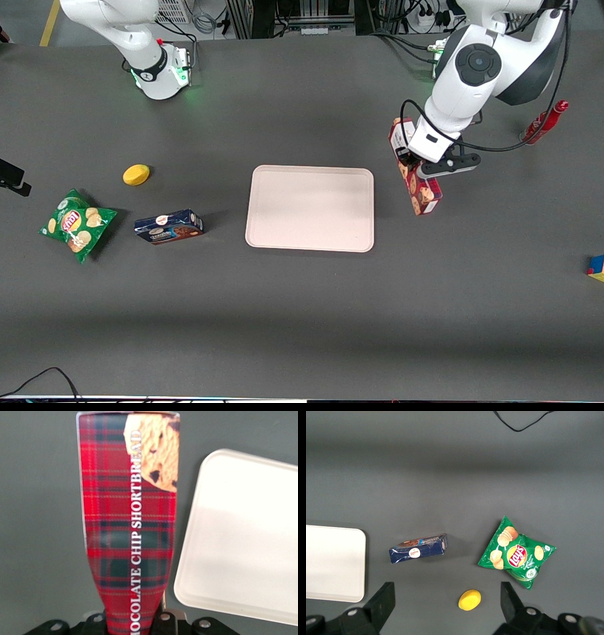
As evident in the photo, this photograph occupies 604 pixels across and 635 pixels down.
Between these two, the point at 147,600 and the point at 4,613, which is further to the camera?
the point at 4,613

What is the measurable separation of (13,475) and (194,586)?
328 mm

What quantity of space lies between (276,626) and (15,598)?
44.4cm

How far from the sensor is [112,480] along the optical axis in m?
0.092

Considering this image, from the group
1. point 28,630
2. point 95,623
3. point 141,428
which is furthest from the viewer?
point 28,630

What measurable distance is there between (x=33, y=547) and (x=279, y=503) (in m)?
0.397

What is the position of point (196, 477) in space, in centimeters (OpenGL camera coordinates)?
(7.5, 7.1, -36.8)

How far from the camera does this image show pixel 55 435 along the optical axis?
1.126 feet

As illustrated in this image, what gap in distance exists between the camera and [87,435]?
0.088 metres

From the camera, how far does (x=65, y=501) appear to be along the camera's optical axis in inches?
14.21

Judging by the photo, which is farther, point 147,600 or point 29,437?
point 29,437

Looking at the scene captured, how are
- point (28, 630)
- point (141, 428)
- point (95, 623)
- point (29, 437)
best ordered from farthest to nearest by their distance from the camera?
1. point (28, 630)
2. point (29, 437)
3. point (95, 623)
4. point (141, 428)

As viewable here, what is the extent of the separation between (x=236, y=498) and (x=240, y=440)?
9.0cm

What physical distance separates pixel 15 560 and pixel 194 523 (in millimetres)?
290

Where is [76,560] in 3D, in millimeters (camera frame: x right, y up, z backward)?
(-117, -60, -384)

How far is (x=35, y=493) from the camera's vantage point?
357 mm

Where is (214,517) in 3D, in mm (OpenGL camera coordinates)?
(104, 9, -376)

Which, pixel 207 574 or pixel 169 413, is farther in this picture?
pixel 207 574

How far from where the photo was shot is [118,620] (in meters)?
0.107

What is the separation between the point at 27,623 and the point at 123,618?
1.229ft

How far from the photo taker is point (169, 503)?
9.5 centimetres

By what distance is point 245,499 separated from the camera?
374 mm

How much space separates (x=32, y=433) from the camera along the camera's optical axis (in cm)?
34.2
